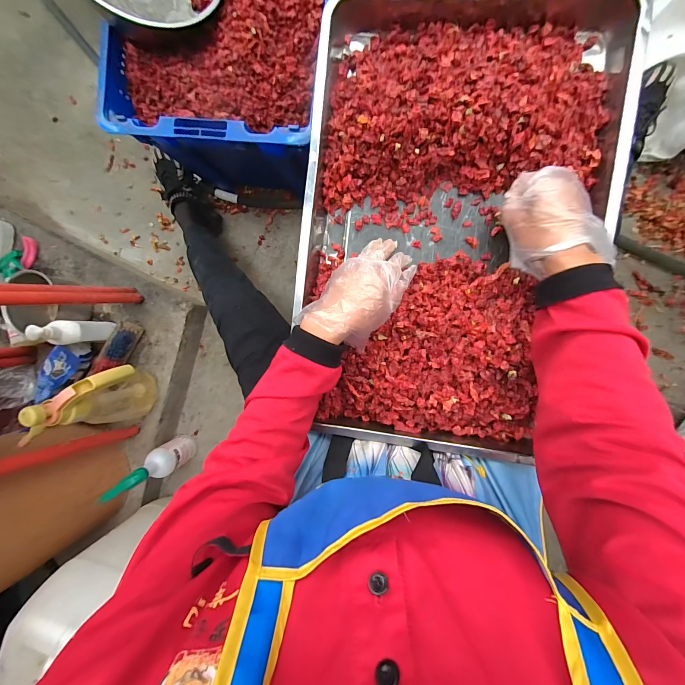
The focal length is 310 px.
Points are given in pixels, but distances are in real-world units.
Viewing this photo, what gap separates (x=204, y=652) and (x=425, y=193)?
20.26 inches

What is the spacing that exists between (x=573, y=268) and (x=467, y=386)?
18.0 centimetres

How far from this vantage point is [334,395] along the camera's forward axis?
0.454m

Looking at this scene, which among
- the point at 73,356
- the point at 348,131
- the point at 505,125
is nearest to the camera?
the point at 505,125

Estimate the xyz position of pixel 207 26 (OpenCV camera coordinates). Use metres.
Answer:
(-0.239, -0.561, 0.557)

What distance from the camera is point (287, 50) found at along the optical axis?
21.59 inches

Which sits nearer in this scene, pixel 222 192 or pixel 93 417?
pixel 93 417

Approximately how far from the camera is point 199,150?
79.3 cm

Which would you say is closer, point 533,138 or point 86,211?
point 533,138

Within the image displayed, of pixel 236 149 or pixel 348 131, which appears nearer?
pixel 348 131

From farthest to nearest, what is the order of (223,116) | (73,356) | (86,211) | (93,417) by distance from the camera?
(86,211)
(73,356)
(93,417)
(223,116)

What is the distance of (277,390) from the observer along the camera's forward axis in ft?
1.158

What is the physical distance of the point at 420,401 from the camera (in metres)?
0.422

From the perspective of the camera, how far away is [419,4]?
42.9 cm

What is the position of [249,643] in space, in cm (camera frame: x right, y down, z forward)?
(-4.9, 16.1, 16.8)

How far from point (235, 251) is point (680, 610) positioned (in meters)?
0.934

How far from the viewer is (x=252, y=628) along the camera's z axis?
174 mm

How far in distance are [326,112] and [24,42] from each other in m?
1.311

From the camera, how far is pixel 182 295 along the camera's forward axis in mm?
797

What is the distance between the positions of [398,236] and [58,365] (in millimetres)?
837

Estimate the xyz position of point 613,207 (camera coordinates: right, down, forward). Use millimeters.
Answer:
(331, -165, 383)

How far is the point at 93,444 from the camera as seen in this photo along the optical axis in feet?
2.422

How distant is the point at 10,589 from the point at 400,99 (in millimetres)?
1087
